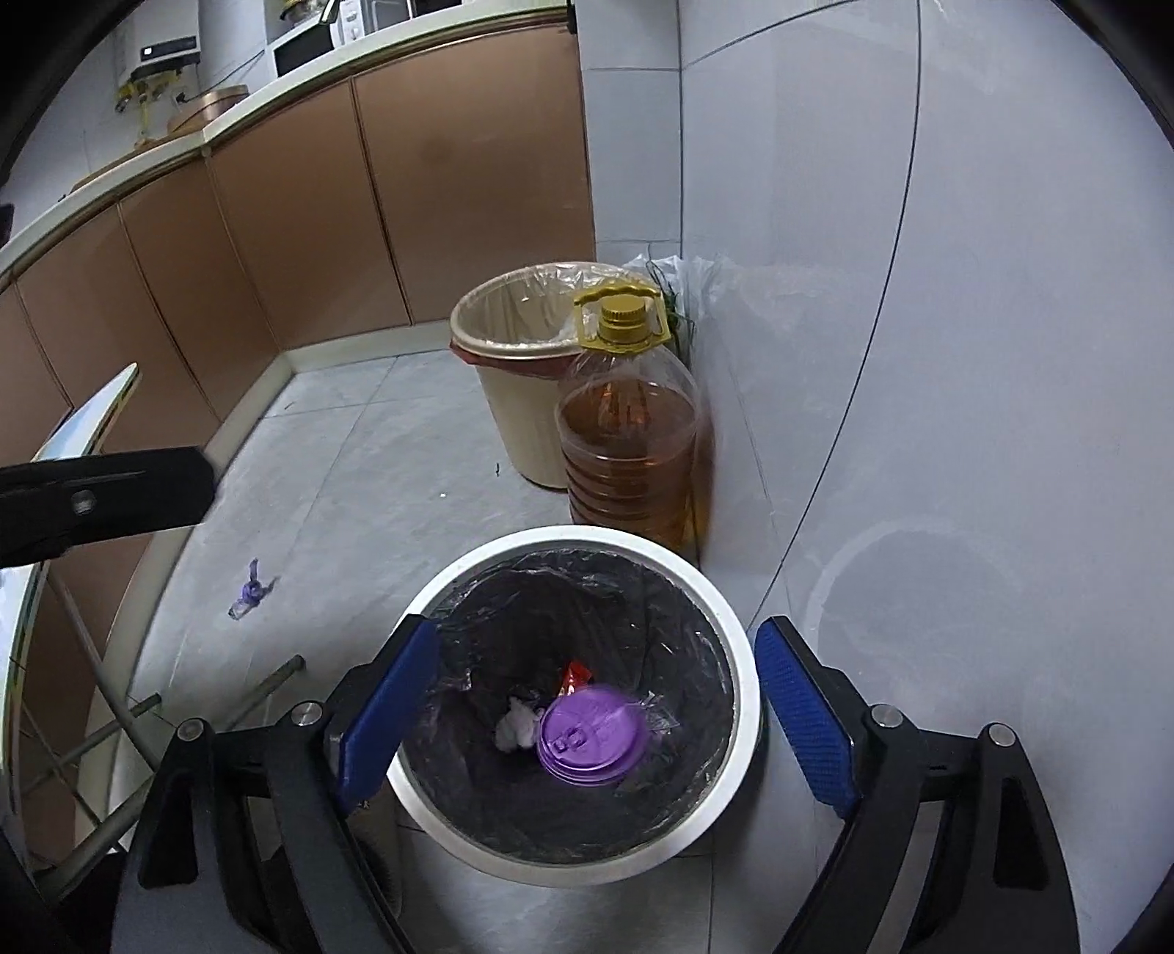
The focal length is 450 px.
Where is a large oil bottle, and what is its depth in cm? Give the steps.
Pixel: (629, 405)
Edge pixels: (558, 406), (698, 421)
Size in pixels = √((698 - 558)² + (421 - 406)²) = 141 px
True size ≈ 15.1 cm
Distance = focal length × true size / size in pixels = 450 × 15.1 / 141 = 48.2 cm
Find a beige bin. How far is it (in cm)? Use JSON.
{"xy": [511, 326], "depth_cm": 65.1}
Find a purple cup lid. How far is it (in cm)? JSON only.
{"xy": [593, 733], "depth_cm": 34.4}
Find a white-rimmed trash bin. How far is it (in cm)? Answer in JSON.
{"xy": [609, 597], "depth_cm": 35.1}
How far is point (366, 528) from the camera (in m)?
0.69
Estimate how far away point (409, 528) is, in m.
0.68
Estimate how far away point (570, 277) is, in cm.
62.9
